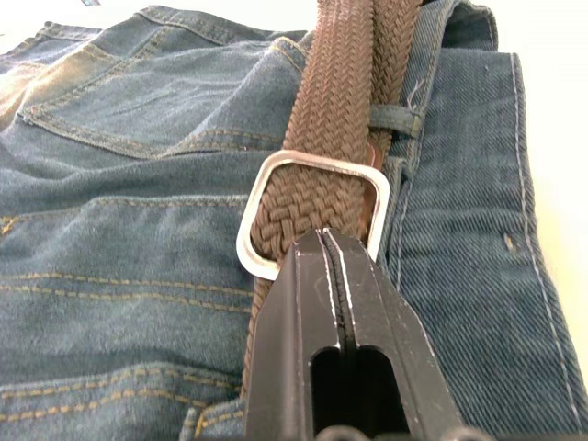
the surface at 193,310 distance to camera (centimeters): 10.5
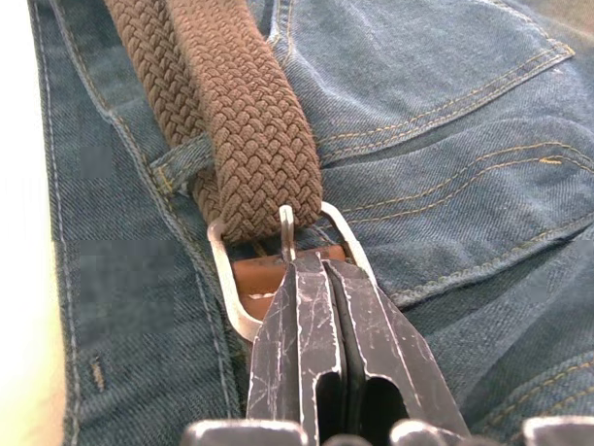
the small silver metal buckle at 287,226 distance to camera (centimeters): 10.1
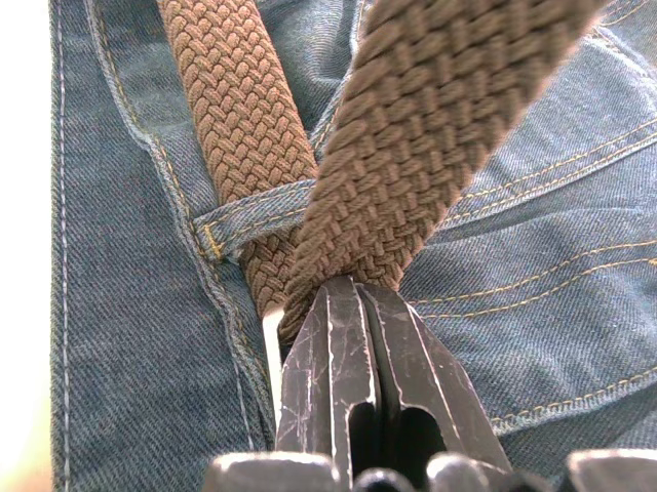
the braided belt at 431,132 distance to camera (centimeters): 6.5
